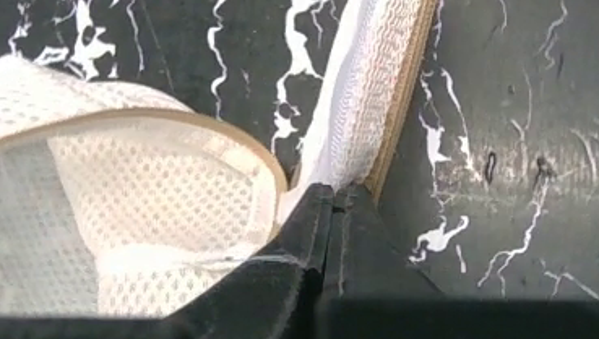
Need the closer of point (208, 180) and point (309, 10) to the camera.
point (208, 180)
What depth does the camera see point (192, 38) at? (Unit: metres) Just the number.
0.321
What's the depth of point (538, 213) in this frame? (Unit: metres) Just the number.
0.283
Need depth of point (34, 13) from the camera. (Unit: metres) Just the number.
0.337
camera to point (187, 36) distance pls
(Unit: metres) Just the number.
0.321
